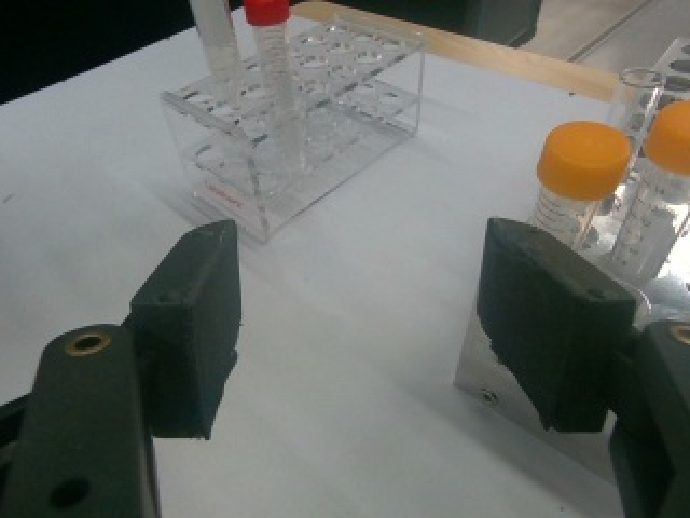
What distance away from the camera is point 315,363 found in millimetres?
226

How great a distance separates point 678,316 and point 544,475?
8.2 centimetres

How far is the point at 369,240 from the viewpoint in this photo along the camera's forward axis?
0.282 meters

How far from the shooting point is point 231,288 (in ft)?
0.305

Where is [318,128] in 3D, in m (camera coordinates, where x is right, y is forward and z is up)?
(-0.018, 0.301, 0.084)

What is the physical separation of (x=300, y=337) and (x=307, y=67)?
17.1 centimetres

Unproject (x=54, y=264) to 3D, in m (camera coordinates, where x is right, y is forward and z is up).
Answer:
(-0.178, 0.279, -0.003)

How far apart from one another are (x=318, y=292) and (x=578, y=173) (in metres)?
0.160

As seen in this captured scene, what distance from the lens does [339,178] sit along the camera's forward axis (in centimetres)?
31.8

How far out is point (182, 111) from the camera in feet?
0.853

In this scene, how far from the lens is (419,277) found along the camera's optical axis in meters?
0.261

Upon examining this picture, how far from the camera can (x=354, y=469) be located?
0.628 ft

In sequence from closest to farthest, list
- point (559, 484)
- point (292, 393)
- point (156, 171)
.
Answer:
point (559, 484)
point (292, 393)
point (156, 171)

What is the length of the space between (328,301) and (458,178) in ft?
0.439

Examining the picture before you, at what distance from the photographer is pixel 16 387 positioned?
0.222m

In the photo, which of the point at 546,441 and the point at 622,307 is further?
the point at 546,441

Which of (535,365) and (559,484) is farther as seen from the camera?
(559,484)

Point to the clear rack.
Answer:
(309, 130)
